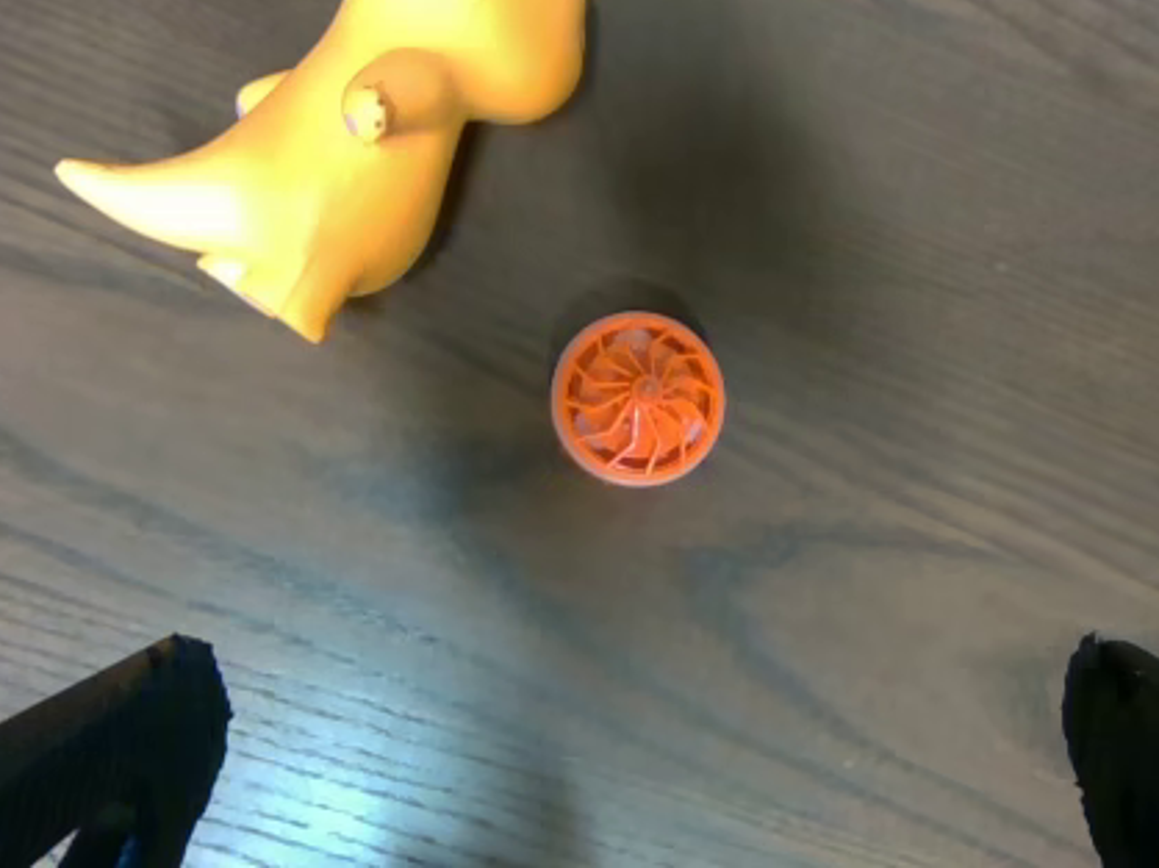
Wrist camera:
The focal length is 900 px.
On the screen, which way vertically is the yellow dinosaur toy at (300, 201) from the orange disc at (639, 397)? Up or down?
Answer: up
Is the orange disc at (639, 397) to the right of the yellow dinosaur toy at (300, 201) or to the left of it, in the image?
Answer: right
Would the robot find the orange disc at (639, 397) narrow enough for its fingers, which open to 2.4cm? Yes or no?
Answer: no
